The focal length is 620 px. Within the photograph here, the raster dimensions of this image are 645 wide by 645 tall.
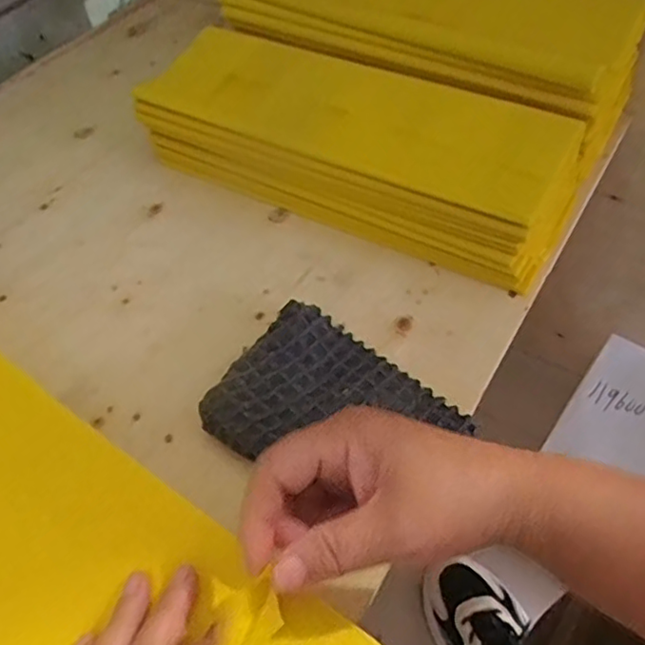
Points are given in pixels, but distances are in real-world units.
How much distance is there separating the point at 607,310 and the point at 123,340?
2.062 feet

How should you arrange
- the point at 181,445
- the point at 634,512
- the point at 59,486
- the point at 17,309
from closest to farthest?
1. the point at 634,512
2. the point at 59,486
3. the point at 181,445
4. the point at 17,309

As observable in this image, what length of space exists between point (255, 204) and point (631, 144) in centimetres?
39.1

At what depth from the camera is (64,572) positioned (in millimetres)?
289

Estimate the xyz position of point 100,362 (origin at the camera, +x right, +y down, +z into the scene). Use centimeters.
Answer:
(-16.7, 3.0, 46.6)

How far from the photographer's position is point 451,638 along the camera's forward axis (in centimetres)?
68.6

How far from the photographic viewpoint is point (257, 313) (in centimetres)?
48.1

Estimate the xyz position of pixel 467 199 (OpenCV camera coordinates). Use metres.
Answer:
(0.103, -0.088, 0.443)

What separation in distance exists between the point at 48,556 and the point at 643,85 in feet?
2.022

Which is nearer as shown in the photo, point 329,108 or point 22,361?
point 22,361

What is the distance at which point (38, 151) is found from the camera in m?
0.637

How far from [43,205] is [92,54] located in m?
0.266

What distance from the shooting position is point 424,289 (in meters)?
0.483

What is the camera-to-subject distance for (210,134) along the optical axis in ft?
1.771

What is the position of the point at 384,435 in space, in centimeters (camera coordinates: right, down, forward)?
(2.6, 4.7, 26.1)

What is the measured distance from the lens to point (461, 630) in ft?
2.218

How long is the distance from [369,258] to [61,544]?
1.028ft

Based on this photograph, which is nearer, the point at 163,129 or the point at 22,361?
the point at 22,361

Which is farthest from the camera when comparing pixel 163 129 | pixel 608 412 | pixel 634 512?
pixel 608 412

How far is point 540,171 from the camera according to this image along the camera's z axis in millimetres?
459

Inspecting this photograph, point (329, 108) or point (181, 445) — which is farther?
point (329, 108)

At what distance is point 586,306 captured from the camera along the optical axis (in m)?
0.831

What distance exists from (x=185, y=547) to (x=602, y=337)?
28.45 inches
